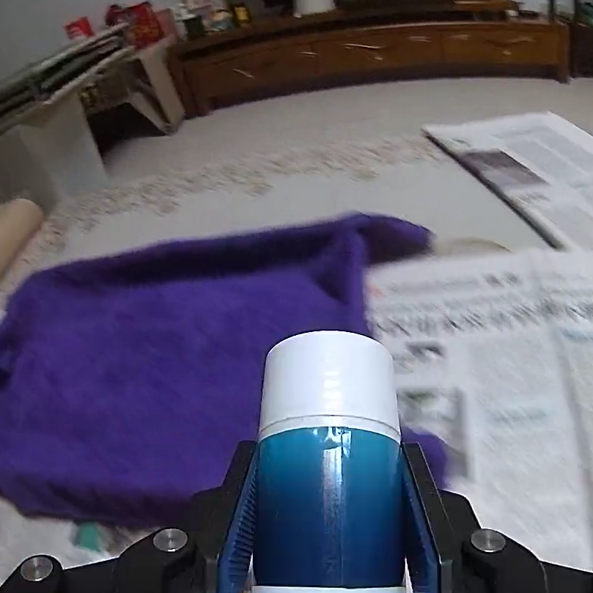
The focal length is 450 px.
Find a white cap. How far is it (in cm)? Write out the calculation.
Position in the image: (325, 377)
Edges: (263, 385), (393, 386)
Apparent span = √((393 − 263)² + (386 − 385)²) = 130 px
True span ≈ 3.4 cm
Distance = focal length × true span ÷ apparent span = 450 × 3.4 ÷ 130 = 11.8 cm
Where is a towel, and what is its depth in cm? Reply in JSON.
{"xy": [109, 401], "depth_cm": 29.2}
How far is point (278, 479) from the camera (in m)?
0.101
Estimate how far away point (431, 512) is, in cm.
9.2
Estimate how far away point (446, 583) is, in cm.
7.2
